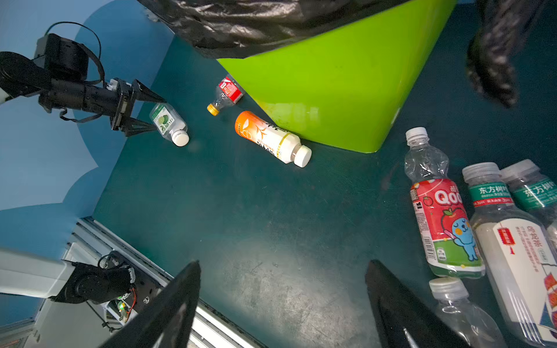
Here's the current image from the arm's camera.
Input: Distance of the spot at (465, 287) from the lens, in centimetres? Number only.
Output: 26.5
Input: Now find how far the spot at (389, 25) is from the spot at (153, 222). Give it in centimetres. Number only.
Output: 62.9
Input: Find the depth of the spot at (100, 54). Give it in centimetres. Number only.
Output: 59.3
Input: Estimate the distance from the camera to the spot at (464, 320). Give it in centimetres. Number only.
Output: 25.0
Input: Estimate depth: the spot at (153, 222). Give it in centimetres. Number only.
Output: 53.3
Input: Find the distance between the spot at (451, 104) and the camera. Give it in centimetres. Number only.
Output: 36.1
